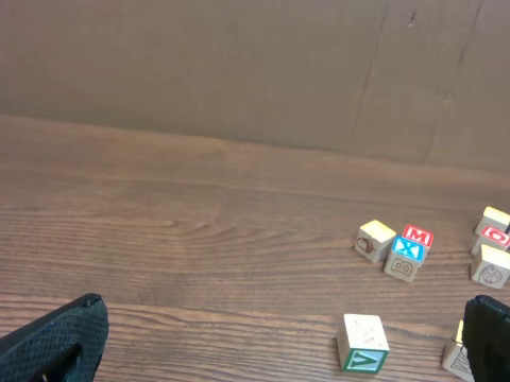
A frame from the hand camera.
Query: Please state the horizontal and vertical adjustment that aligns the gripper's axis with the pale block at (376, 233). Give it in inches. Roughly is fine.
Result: right by 4, down by 5
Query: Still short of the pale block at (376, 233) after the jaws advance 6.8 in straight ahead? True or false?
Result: True
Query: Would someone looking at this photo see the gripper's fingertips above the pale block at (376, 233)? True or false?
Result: False
